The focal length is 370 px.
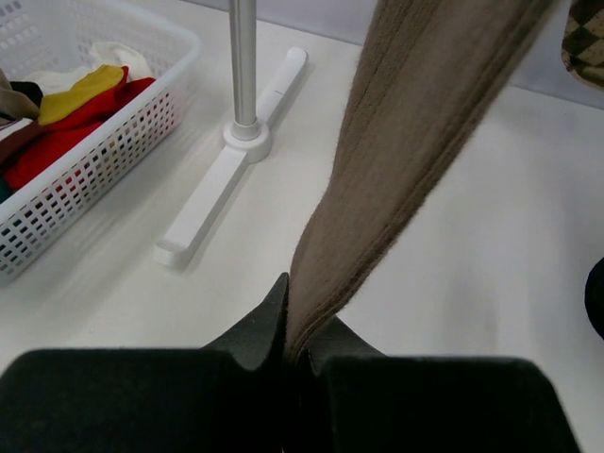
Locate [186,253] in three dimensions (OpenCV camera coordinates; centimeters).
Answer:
(-11.2, 2.3, 35.7)

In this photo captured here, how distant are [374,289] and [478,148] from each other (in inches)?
10.24

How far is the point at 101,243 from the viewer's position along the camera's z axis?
0.372m

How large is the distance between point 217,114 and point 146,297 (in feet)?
0.846

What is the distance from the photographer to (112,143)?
347 mm

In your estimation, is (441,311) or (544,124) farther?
(544,124)

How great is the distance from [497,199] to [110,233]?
43.8cm

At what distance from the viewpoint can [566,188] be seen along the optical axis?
18.04 inches

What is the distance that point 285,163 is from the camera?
44.7 centimetres

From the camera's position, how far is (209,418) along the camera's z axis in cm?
3.2

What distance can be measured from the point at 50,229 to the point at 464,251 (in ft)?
1.366

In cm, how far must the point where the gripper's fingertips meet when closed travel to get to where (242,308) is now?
21.3

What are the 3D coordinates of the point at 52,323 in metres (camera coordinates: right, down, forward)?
(-0.224, 0.084, 0.328)

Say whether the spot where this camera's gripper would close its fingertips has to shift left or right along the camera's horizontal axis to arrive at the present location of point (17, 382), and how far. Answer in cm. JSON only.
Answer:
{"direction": "left", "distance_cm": 2.2}

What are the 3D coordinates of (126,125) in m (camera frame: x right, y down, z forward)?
(-0.167, -0.099, 0.351)

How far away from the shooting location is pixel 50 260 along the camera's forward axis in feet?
1.178

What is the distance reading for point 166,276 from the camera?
35.9 centimetres

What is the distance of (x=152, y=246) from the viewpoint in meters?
0.375

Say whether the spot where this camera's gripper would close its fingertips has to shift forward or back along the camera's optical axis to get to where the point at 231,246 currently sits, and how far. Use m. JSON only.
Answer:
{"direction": "forward", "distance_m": 0.232}

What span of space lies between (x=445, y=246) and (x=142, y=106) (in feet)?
1.102

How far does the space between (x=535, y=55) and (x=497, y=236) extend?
323mm

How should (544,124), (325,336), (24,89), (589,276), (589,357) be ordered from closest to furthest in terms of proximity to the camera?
(325,336) → (589,357) → (589,276) → (24,89) → (544,124)

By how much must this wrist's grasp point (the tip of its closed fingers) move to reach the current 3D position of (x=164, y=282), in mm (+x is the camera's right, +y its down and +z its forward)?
(-129, 31, 207)

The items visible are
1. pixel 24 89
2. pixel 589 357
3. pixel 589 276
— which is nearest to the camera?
pixel 589 357

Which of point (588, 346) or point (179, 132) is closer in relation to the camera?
point (588, 346)

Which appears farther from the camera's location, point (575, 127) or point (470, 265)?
point (575, 127)

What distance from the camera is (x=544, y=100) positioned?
551 millimetres
